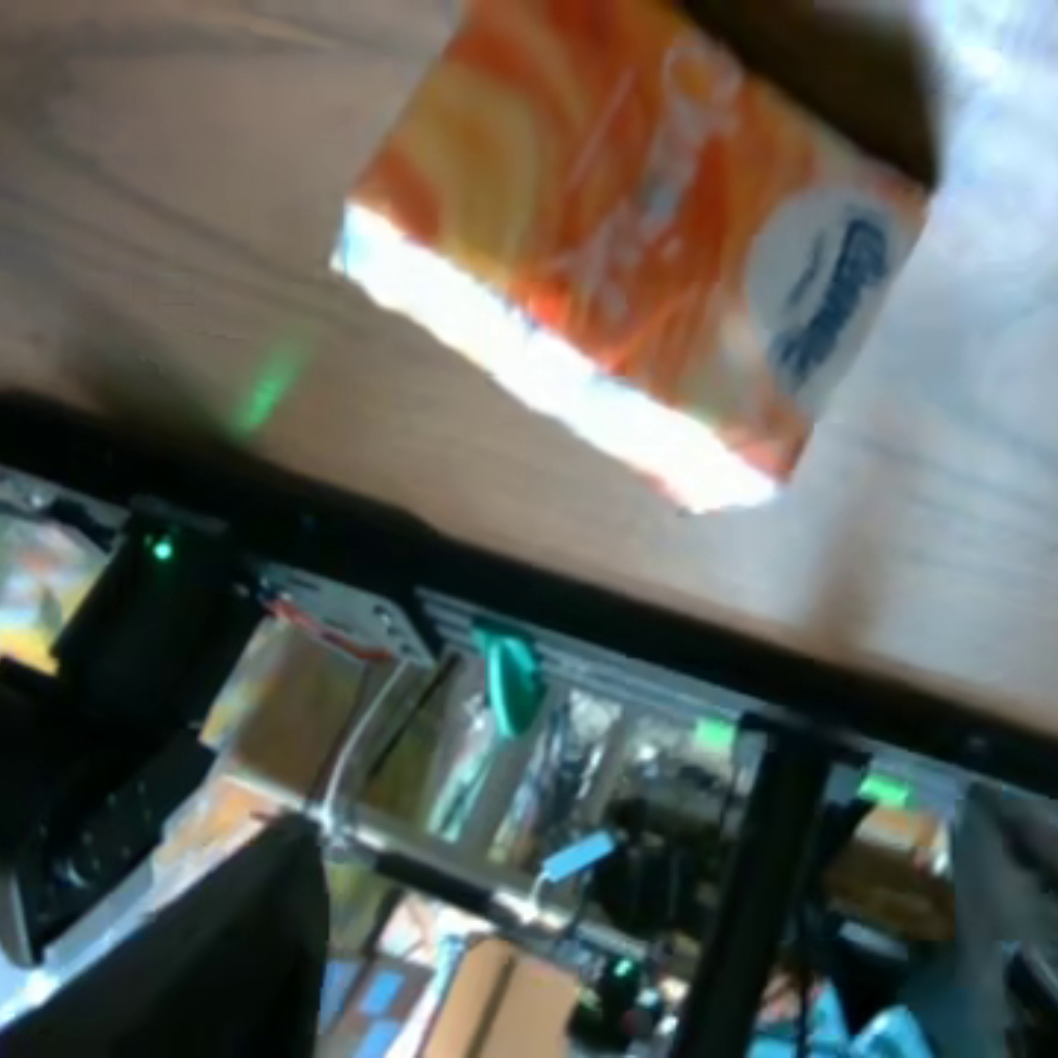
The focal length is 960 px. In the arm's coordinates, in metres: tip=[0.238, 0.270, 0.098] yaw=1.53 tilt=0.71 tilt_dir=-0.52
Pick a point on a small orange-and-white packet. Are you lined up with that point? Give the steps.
Small orange-and-white packet: at (627, 248)
Spot straight below the gripper: (779, 448)
Error right in the image ≈ -0.025 m
Error up in the image ≈ 0.016 m
Image right, in the arm's axes = (cos(yaw), sin(yaw)) = (cos(1.53), sin(1.53)) = (0.041, 0.999)
Image up, in the arm's axes = (-sin(yaw), cos(yaw)) = (-0.999, 0.041)
Move = error right · image right + error up · image up = -0.025 · (0.041, 0.999) + 0.016 · (-0.999, 0.041) = (-0.017, -0.024) m
Target = tip + move = (0.238, 0.270) + (-0.017, -0.024) = (0.221, 0.246) m
Length of the move = √((-0.017)² + (-0.024)²) = 0.029 m
Lined up (within 0.02 m)? 0.029 ≥ 0.02, so no
